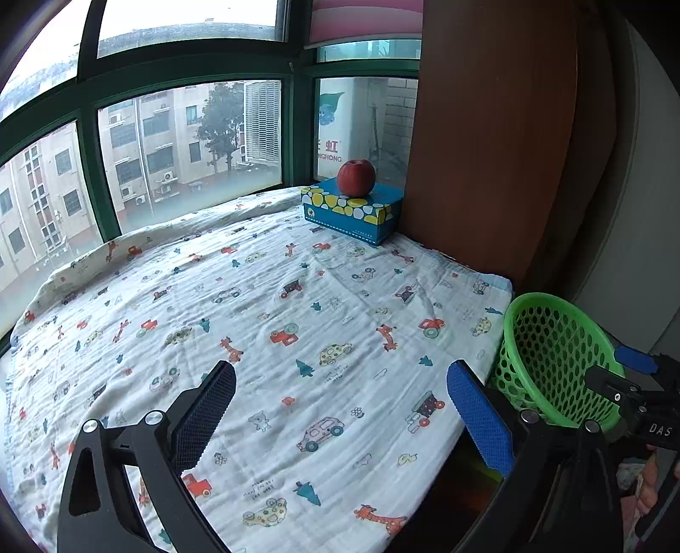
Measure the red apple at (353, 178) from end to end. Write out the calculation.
True size: about 8.3 cm
Opposite edges: (336, 178), (375, 178)
Size in pixels = 375 - 336 = 39 px
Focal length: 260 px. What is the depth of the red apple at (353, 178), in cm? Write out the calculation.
Depth = focal length * true size / size in pixels = 260 * 8.3 / 39 = 55.3 cm
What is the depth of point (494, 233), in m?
0.430
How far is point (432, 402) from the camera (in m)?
0.272
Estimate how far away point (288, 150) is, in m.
0.769
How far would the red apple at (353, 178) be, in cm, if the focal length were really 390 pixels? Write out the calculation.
Depth = focal length * true size / size in pixels = 390 * 8.3 / 39 = 83.0 cm
